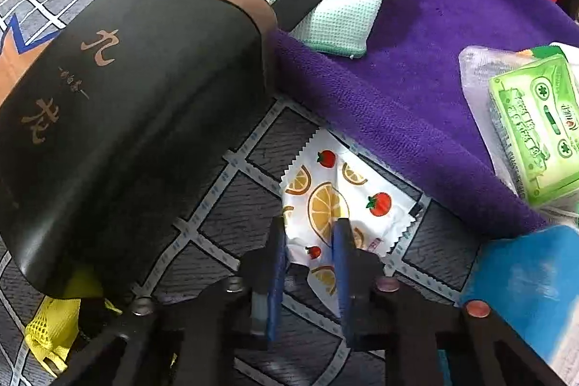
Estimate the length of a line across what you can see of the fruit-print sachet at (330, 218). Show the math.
True span ≈ 5.4 cm
Edge pixels: (295, 263), (371, 168)
Span in pixels = √((371 - 295)² + (263 - 168)²) = 122 px
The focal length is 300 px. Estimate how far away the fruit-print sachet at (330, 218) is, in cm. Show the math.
Distance = focal length × true span / span in pixels = 300 × 5.4 / 122 = 13.3 cm
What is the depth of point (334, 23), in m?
0.138
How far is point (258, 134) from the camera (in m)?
0.136
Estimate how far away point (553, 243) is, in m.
0.075
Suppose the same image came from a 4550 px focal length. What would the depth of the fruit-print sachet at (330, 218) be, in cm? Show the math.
Distance = focal length × true span / span in pixels = 4550 × 5.4 / 122 = 201.4 cm
